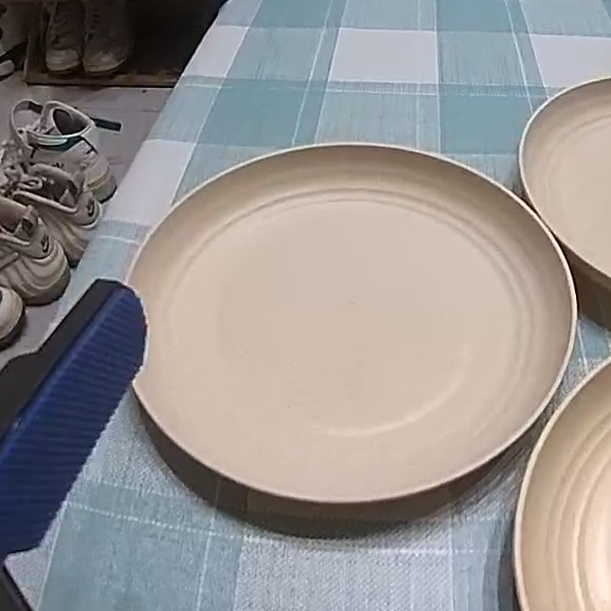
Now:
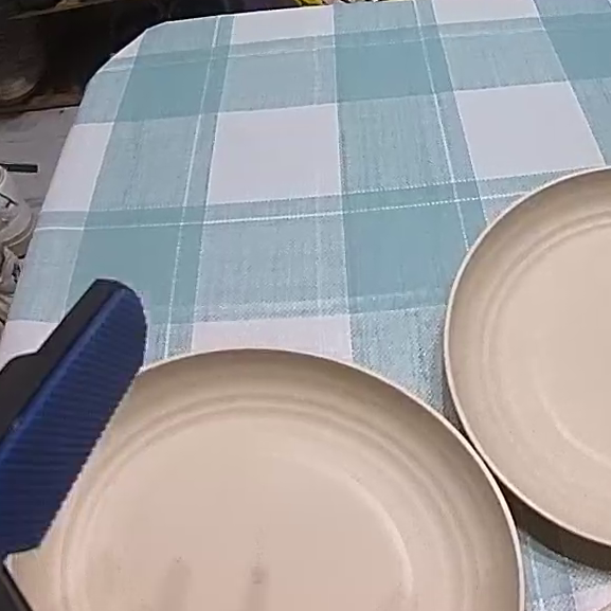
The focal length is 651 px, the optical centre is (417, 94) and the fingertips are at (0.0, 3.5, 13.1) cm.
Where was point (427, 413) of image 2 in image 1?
[506, 197]
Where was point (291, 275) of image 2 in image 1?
[394, 126]
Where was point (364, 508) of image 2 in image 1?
[444, 275]
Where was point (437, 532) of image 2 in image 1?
[504, 291]
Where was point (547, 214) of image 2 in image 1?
[597, 103]
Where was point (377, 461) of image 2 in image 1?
[456, 240]
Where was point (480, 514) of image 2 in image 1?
[542, 280]
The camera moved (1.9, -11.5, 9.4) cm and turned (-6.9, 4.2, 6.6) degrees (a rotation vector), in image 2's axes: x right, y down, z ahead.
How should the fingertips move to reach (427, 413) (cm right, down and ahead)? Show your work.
Match in image 1: (506, 197)
Lens distortion: too large to triangulate
Estimated depth ~ 22.8 cm
Right of the camera ~ 0.4 cm
Down from the camera ~ 12.2 cm
Offset = (right, down, depth) - fingertips = (0.4, 12.2, 22.8) - (0.0, 3.5, 13.1) = (0.4, 8.7, 9.7) cm
Would the fingertips close on that exact spot? no
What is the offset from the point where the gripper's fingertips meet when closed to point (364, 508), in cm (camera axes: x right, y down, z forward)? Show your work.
Match in image 1: (444, 275)
Lens distortion: too large to triangulate
Estimated depth ~ 21.6 cm
Right of the camera ~ -2.1 cm
Down from the camera ~ 16.1 cm
Offset = (right, down, depth) - fingertips = (-2.1, 16.1, 21.6) - (0.0, 3.5, 13.1) = (-2.1, 12.6, 8.5) cm
Would the fingertips close on that exact spot? no
